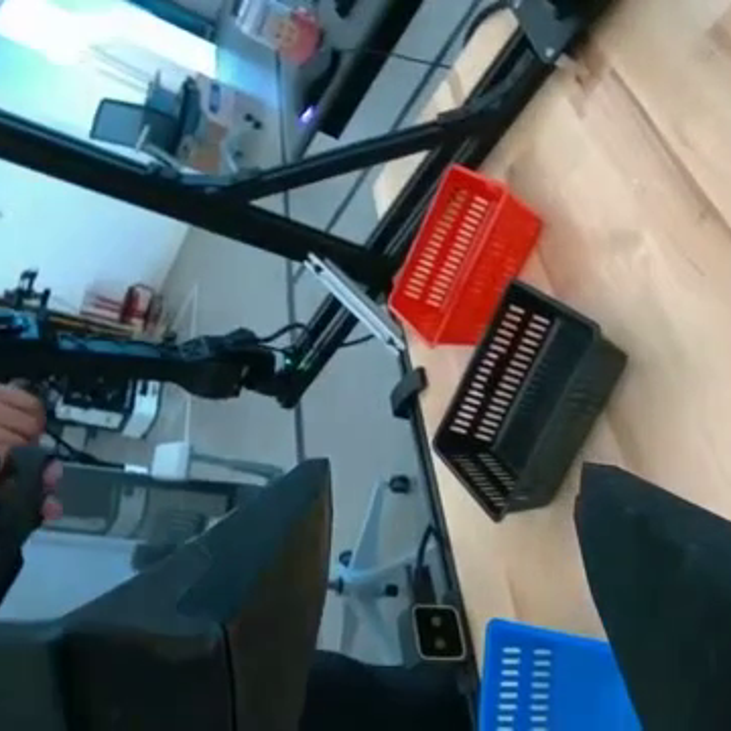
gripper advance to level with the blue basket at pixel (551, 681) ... 25.1 cm
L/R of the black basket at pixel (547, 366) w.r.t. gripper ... right
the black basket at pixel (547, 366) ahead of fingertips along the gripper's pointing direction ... 40.4 cm
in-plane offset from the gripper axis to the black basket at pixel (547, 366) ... 10.5 cm to the right / 12.6 cm down
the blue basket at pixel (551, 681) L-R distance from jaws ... 9.1 cm to the right
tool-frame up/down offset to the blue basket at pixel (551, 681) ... 30.1 cm down
